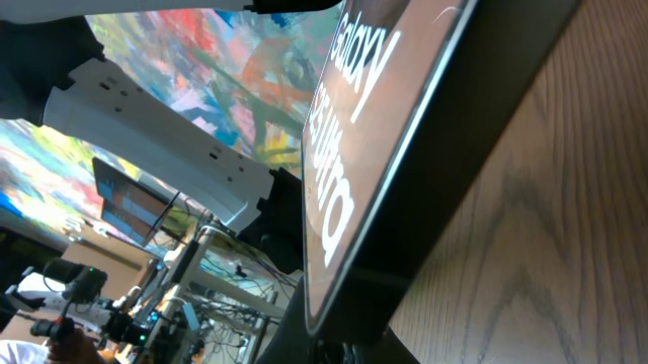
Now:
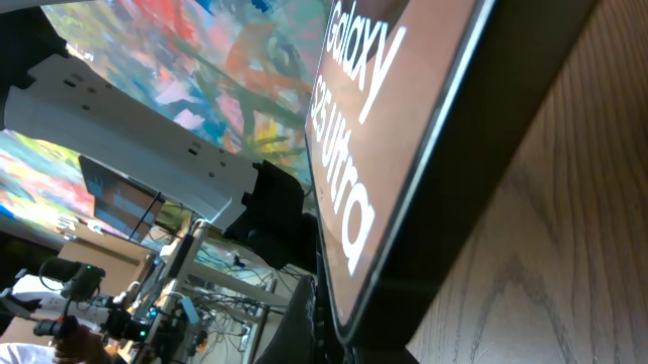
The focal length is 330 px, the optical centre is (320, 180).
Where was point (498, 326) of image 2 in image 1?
[505, 337]
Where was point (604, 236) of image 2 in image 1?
[612, 252]
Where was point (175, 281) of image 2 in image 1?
[178, 287]
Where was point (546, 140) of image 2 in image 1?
[555, 158]
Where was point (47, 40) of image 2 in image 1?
[87, 45]
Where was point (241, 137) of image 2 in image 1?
[251, 146]
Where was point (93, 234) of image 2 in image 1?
[98, 236]
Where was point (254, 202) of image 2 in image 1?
[269, 208]
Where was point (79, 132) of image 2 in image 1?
[111, 131]
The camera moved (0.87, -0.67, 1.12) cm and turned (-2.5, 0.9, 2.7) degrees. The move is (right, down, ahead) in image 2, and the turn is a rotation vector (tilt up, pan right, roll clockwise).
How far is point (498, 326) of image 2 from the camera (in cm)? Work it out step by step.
Same point in image 1: (505, 337)
Lens distortion: small
Without the rotation = (505, 337) rotated by (2.5, -0.9, -2.7) degrees = (501, 310)
Shift in y = 310 - 326 = -16 px
Pixels from centre = 310 - 180 = 130 px
Depth = (focal length * move down - pixels from centre * move ahead) / shift = (330 * (-0.67) - 130 * 1.12) / (-16) = (-221.1 - 145.6) / (-16) = -366.7 / (-16) = 22.9 cm
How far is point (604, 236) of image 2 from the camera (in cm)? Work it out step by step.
Same point in image 1: (612, 252)
Lens distortion: small
Without the rotation = (612, 252) rotated by (2.5, -0.9, -2.7) degrees = (603, 223)
Shift in y = 223 - 236 = -13 px
Pixels from centre = 223 - 180 = 43 px
Depth = (focal length * move down - pixels from centre * move ahead) / shift = (330 * (-0.67) - 43 * 1.12) / (-13) = (-221.1 - 48.16) / (-13) = -269.26 / (-13) = 20.7 cm
